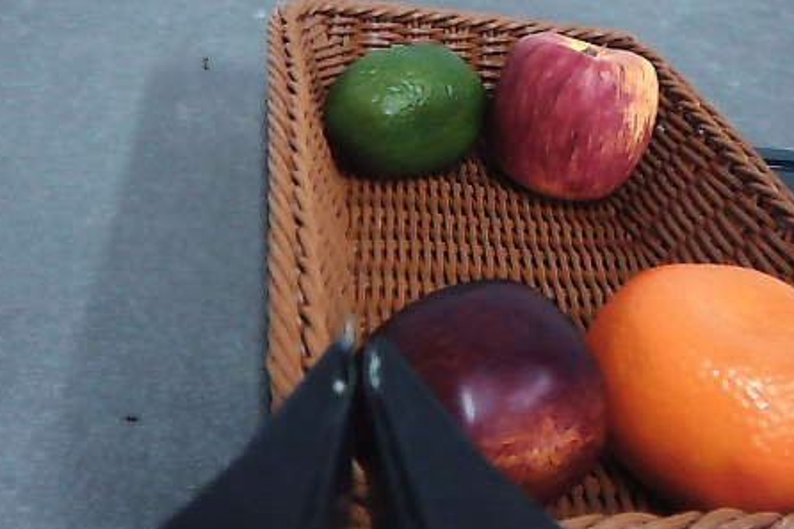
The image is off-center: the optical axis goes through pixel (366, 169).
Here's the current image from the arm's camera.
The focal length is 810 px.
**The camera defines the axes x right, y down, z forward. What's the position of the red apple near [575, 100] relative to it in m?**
[0.087, -0.029, 0.335]

